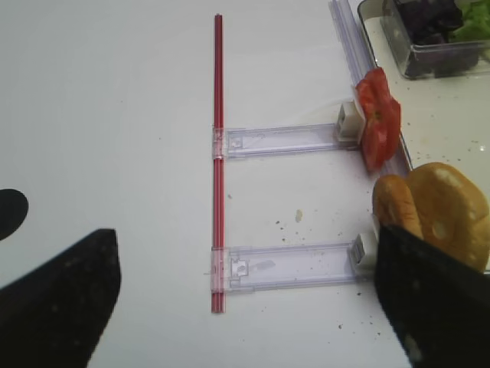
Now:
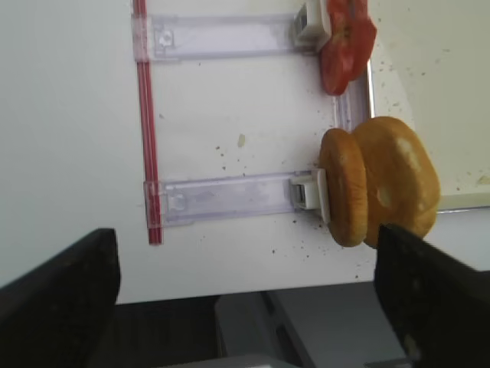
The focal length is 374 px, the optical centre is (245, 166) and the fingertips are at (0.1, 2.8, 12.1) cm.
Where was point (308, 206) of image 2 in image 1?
[366, 253]
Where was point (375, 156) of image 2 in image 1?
[422, 197]
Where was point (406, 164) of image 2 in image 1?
[448, 186]
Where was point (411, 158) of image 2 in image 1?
[451, 179]
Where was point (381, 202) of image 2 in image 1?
[437, 236]
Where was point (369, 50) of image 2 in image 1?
[398, 122]
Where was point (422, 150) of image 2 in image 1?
[460, 174]
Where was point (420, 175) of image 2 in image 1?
[463, 189]
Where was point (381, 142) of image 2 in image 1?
[423, 182]
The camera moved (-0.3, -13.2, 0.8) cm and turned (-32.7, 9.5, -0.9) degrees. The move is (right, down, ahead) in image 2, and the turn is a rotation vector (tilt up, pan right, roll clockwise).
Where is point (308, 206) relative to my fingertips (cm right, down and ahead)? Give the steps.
In image 1: (366, 253)
Lens distortion: small
With the camera's turn undone = (366, 253) rotated by (32.7, -9.5, 0.9) degrees = (302, 35)
Disparity in y = 35 − 206 = -171 px
Pixels from centre = 35 − 166 = -131 px
Depth = (focal length × move down − pixels from centre × move ahead) / disparity = (374 × (-13.2) − (-131) × 0.8) / (-171) = (-4936.8 − (-104.8)) / (-171) = -4832 / (-171) = 28.3 cm
Right of the camera = (x − centre x) × depth / focal length = (308 − 245) × 28.3 / 374 = 4.8 cm
Down from the camera = (y − centre y) × depth / focal length = (206 − 166) × 28.3 / 374 = 3.0 cm
Offset = (right, down, depth) − fingertips = (4.8, 3.0, 28.3) − (0.1, 2.8, 12.1) = (4.7, 0.2, 16.2) cm
Between the fingers? no
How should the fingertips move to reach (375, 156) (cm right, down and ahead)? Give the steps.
In image 1: (422, 197)
Lens distortion: small
With the camera's turn undone = (422, 197) rotated by (32.7, -9.5, 0.9) degrees = (367, -25)
Disparity in y = -25 − 156 = -181 px
Pixels from centre = -25 − 166 = -191 px
Depth = (focal length × move down − pixels from centre × move ahead) / disparity = (374 × (-13.2) − (-191) × 0.8) / (-181) = (-4936.8 − (-152.8)) / (-181) = -4784 / (-181) = 26.4 cm
Right of the camera = (x − centre x) × depth / focal length = (375 − 245) × 26.4 / 374 = 9.2 cm
Down from the camera = (y − centre y) × depth / focal length = (156 − 166) × 26.4 / 374 = -0.7 cm
Offset = (right, down, depth) − fingertips = (9.2, -0.7, 26.4) − (0.1, 2.8, 12.1) = (9.1, -3.5, 14.3) cm
Between the fingers? no
